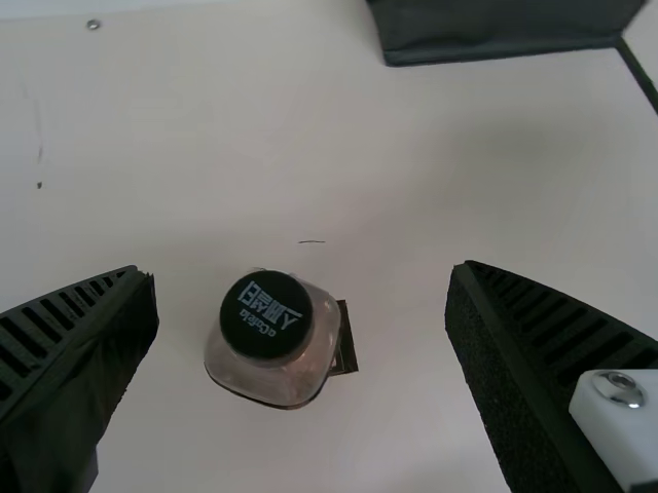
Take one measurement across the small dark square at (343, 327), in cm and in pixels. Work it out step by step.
Real size ≈ 5.9 cm
Endpoints: (343, 300), (343, 374)
Size in the image = 374 − 300 = 74 px
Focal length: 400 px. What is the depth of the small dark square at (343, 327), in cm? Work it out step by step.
Depth = focal length × real size / size in the image = 400 × 5.9 / 74 = 31.9 cm
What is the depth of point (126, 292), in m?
0.10
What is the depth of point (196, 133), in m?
0.40
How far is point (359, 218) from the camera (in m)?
0.37
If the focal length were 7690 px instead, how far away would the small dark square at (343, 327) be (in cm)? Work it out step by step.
Depth = focal length × real size / size in the image = 7690 × 5.9 / 74 = 613.1 cm
